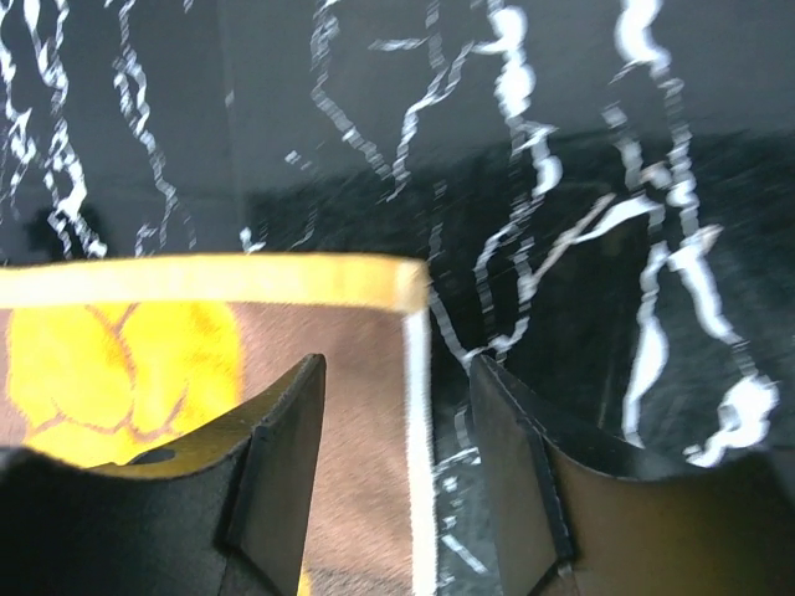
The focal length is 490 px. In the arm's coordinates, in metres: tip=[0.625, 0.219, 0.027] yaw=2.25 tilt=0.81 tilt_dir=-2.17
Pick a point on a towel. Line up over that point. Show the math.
Towel: at (126, 354)
Where the gripper would land: (406, 359)
Offset right in the picture ≈ -0.116 m
Offset up in the picture ≈ -0.004 m
Picture right, in the arm's axes = (cos(yaw), sin(yaw)) = (cos(2.25), sin(2.25)) = (-0.628, 0.778)
Picture up, in the arm's axes = (-sin(yaw), cos(yaw)) = (-0.778, -0.628)
Move = offset right * picture right + offset up * picture up = -0.116 * (-0.628, 0.778) + (-0.004) * (-0.778, -0.628) = (0.076, -0.088) m
Target = tip + move = (0.625, 0.219) + (0.076, -0.088) = (0.701, 0.131) m
Length of the move = sqrt(0.076^2 + (-0.088)^2) = 0.116 m
Lined up before moving (within 0.02 m)? 0.116 >= 0.02, so no
